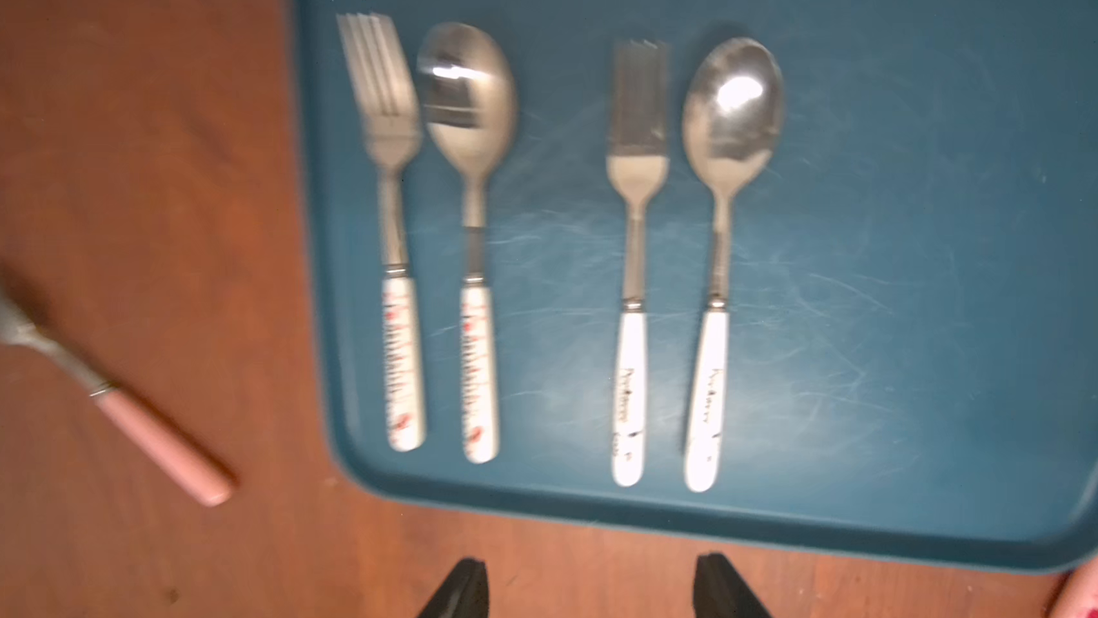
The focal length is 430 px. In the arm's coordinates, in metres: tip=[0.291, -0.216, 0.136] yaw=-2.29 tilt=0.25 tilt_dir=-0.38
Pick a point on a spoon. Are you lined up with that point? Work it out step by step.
Spoon: pixel (734, 104)
Going straight down, the gripper lands at: (617, 372)
Offset right in the image ≈ 0.045 m
Offset up in the image ≈ 0.106 m
Image right, in the arm's axes = (cos(yaw), sin(yaw)) = (cos(-2.29), sin(-2.29)) = (-0.659, -0.752)
Image up, in the arm's axes = (-sin(yaw), cos(yaw)) = (0.752, -0.659)
Move = offset right × image right + offset up × image up = 0.045 × (-0.659, -0.752) + 0.106 × (0.752, -0.659) = (0.050, -0.104) m
Target = tip + move = (0.291, -0.216) + (0.050, -0.104) = (0.341, -0.320) m
Distance to move = √(0.050² + (-0.104)²) = 0.115 m
Lined up (within 0.02 m)? 0.115 ≥ 0.02, so no
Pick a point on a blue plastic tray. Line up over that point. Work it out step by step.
Blue plastic tray: pixel (979, 238)
Going straight down, the gripper lands at: (617, 372)
Offset right in the image ≈ 0.150 m
Offset up in the image ≈ 0.057 m
Image right, in the arm's axes = (cos(yaw), sin(yaw)) = (cos(-2.29), sin(-2.29)) = (-0.659, -0.752)
Image up, in the arm's axes = (-sin(yaw), cos(yaw)) = (0.752, -0.659)
Move = offset right × image right + offset up × image up = 0.150 × (-0.659, -0.752) + 0.057 × (0.752, -0.659) = (-0.056, -0.150) m
Target = tip + move = (0.291, -0.216) + (-0.056, -0.150) = (0.235, -0.366) m
Distance to move = √((-0.056)² + (-0.150)²) = 0.160 m
Already lined up (within 0.02 m)? 0.160 ≥ 0.02, so no
